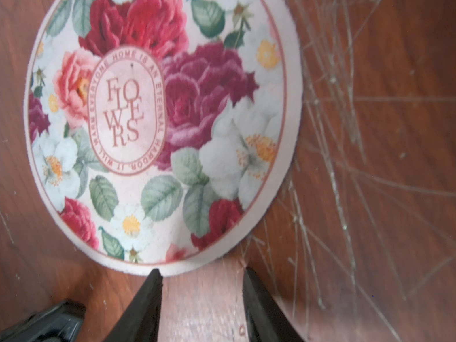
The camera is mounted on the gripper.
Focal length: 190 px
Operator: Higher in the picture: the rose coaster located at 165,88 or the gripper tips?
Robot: the rose coaster located at 165,88
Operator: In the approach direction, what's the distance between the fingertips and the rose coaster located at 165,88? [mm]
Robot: 50
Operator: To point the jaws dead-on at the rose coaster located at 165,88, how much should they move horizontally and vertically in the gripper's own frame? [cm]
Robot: left 2, up 8
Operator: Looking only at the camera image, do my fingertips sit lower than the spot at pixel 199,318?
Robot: no
